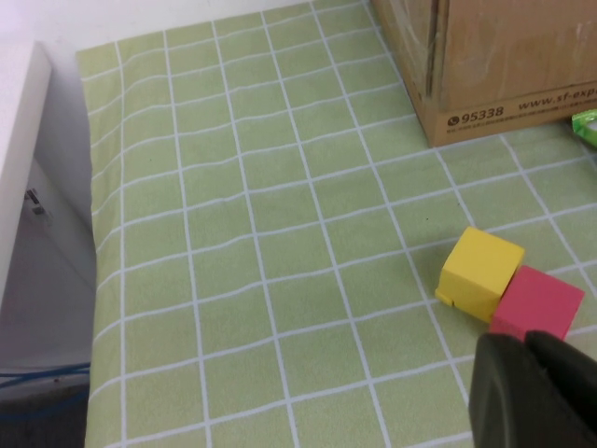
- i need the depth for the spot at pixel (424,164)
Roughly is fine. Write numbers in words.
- four hundred twenty-three millimetres
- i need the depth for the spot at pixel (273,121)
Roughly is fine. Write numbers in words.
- four hundred seventy-two millimetres
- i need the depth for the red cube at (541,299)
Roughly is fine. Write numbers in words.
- three hundred seven millimetres
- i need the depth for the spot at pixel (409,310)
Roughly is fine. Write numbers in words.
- three hundred fifty-two millimetres
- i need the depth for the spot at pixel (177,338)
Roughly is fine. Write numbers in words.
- three hundred sixty-two millimetres
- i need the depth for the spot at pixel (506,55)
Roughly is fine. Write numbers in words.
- three hundred sixty millimetres
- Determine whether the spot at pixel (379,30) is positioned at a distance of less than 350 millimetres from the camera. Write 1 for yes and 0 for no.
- 0
